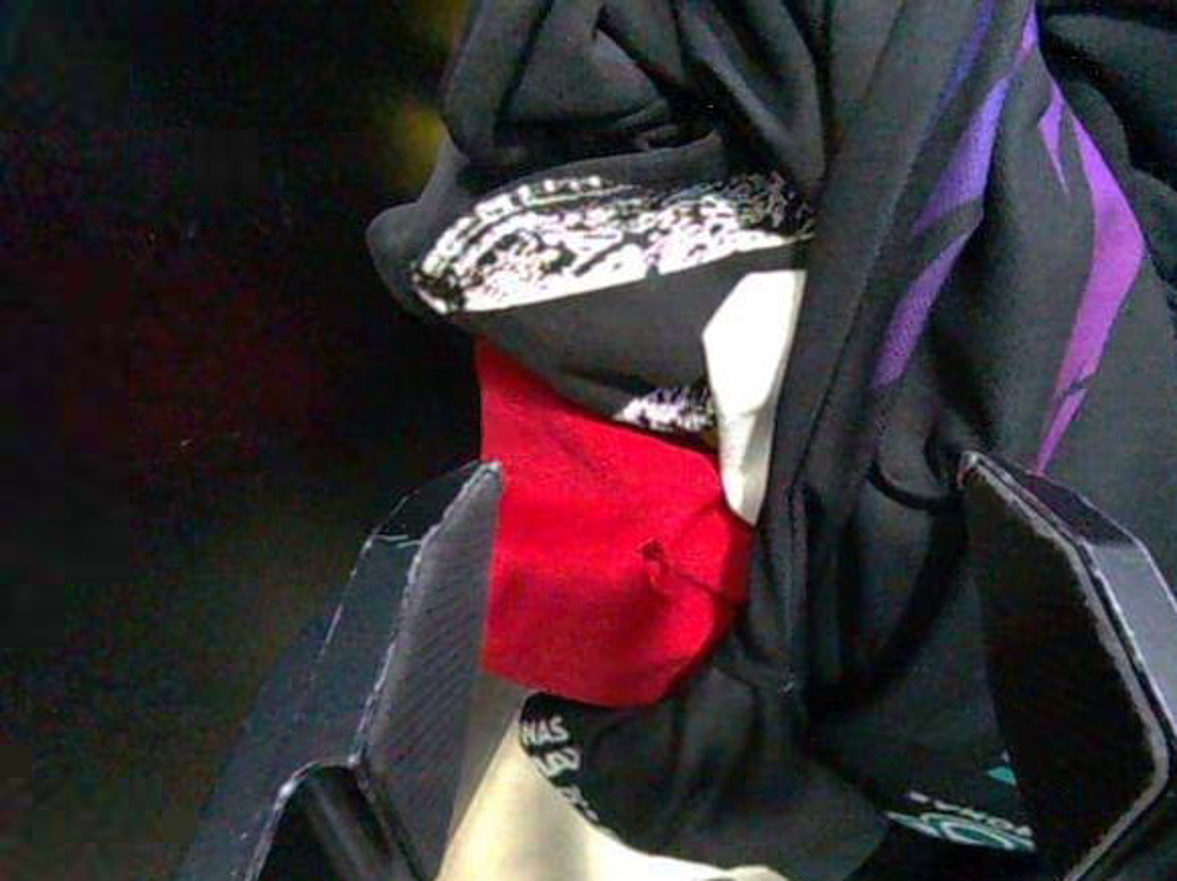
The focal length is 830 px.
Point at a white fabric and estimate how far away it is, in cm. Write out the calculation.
Pixel: (750, 329)
Edge pixels: (721, 483), (760, 274)
Size in the image = √((760 − 721)² + (483 − 274)²) = 213 px
Physical size ≈ 4.4 cm
Depth = focal length × physical size / size in the image = 830 × 4.4 / 213 = 17.1 cm
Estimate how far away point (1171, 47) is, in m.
0.15
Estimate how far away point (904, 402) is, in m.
0.15
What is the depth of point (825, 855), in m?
0.21
